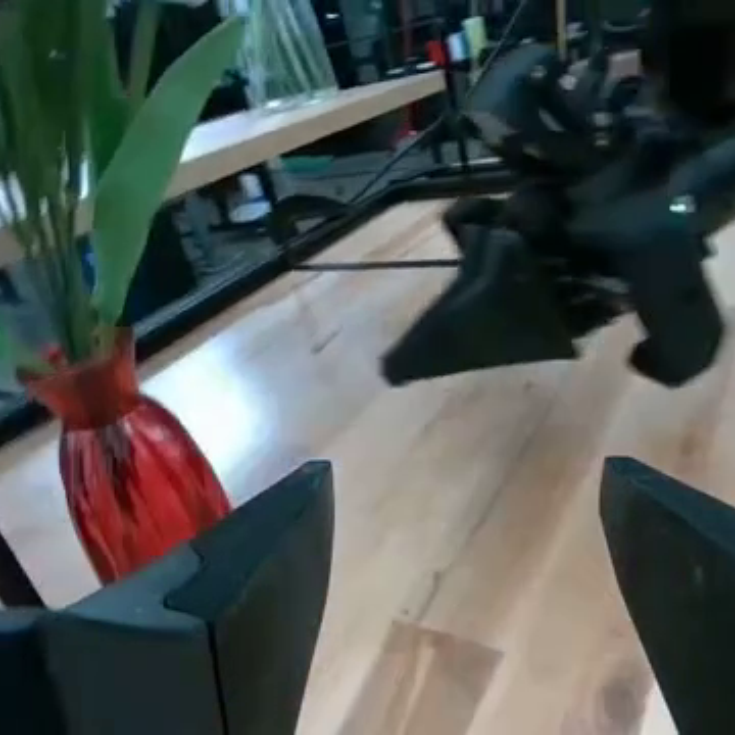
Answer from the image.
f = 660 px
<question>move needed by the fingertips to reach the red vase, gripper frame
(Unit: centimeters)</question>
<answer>left: 9.6 cm, down: 5.1 cm, forward: 8.9 cm</answer>
